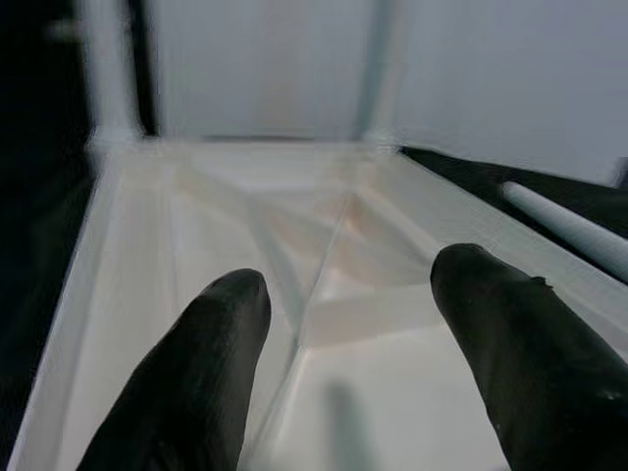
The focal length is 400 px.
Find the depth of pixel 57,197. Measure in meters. About 0.339 meters from the camera.
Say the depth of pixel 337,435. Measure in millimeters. It's about 177 millimeters away.
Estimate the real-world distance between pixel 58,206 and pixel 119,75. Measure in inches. Estimated: 6.6 inches.
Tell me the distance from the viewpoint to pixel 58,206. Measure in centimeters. That's 32.6 centimeters.
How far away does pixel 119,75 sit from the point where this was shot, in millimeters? Its depth is about 413 millimeters.
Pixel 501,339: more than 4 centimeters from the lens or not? Yep.
